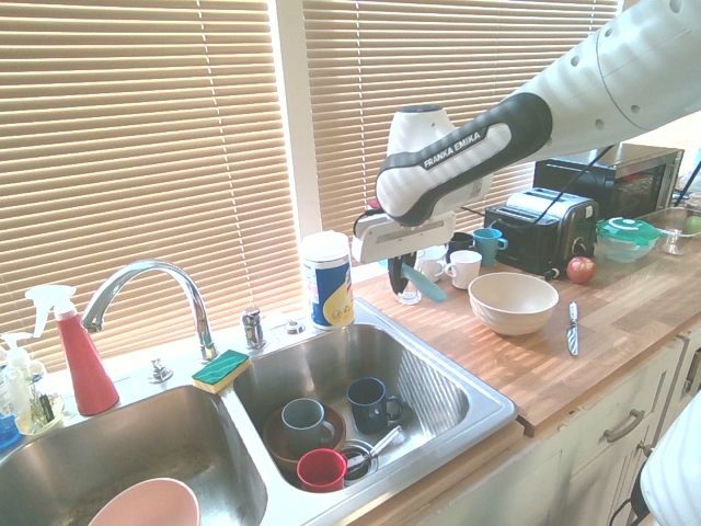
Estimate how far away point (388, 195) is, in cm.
58.3
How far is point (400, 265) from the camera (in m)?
0.813
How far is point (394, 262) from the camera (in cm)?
81.1
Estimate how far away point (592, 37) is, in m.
0.410
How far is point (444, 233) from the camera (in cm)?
80.7
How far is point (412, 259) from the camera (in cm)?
81.7
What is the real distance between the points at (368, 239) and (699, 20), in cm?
48.9
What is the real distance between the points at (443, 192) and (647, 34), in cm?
24.0
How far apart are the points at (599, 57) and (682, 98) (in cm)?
8.2
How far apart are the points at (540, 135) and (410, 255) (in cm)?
40.1
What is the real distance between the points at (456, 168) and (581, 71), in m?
0.151
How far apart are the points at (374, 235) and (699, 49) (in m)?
0.475
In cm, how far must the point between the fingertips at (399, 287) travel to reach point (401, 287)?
1.5
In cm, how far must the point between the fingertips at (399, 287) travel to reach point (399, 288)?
1.6
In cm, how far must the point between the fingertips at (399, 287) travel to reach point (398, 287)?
1.6
